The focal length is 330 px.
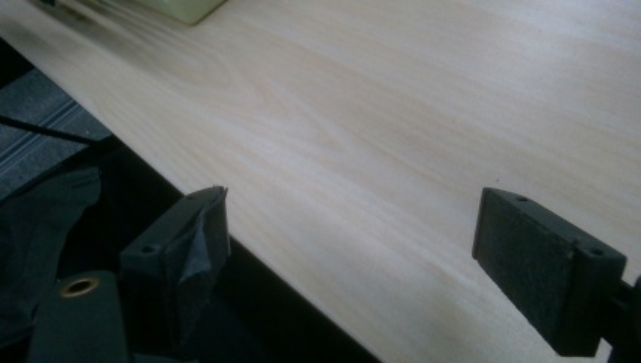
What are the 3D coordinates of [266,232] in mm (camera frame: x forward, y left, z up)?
(143, 23, -22)

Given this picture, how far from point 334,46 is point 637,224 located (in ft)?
0.54

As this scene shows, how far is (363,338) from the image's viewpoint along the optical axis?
118 millimetres

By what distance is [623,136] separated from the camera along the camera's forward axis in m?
0.14

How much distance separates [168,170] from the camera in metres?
0.17

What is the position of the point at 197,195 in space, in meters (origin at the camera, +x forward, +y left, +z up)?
(0.090, 0.034, -0.004)

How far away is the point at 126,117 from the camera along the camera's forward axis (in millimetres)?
192

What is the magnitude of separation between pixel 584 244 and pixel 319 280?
0.288 feet

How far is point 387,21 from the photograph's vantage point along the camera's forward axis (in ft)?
0.65

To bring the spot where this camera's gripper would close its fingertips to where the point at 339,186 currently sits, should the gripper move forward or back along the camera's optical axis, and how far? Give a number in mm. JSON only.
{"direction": "forward", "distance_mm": 37}

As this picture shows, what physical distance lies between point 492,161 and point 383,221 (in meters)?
0.06

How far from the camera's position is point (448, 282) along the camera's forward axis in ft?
0.40

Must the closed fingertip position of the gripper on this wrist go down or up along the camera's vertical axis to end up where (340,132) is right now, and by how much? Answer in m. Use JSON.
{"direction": "up", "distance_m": 0.031}

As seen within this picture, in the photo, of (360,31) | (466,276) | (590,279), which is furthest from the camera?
(360,31)

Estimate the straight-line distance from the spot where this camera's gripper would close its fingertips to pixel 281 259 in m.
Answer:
0.04

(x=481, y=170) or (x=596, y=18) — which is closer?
(x=481, y=170)

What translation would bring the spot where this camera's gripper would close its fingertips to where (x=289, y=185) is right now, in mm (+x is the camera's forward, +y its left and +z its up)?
(41, 23, 5)

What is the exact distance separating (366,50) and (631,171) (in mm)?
135

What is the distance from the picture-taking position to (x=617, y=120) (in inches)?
5.74

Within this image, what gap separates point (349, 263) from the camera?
0.431ft

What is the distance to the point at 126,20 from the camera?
240 millimetres

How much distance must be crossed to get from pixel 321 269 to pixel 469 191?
0.07 metres

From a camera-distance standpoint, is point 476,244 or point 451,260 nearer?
point 476,244

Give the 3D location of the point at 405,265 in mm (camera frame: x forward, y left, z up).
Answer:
(128, -34, -33)

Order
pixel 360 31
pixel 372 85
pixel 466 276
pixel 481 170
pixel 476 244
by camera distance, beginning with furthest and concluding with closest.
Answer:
pixel 360 31
pixel 372 85
pixel 481 170
pixel 466 276
pixel 476 244

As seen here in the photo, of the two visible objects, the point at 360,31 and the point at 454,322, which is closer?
the point at 454,322

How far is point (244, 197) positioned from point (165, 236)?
0.279 feet
